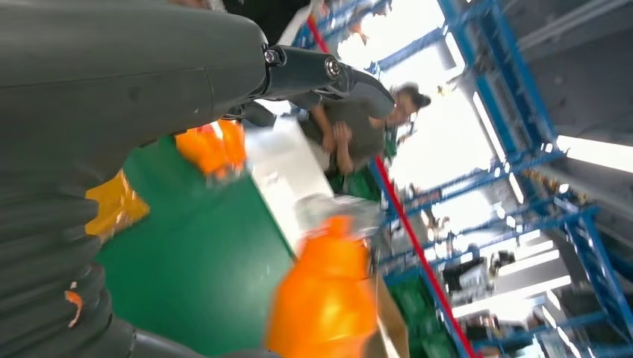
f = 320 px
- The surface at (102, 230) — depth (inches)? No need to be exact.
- I'd say 14 inches.
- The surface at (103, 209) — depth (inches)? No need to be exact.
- I'd say 15 inches.
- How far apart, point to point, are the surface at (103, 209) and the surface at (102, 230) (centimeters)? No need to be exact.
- roughly 3 centimeters
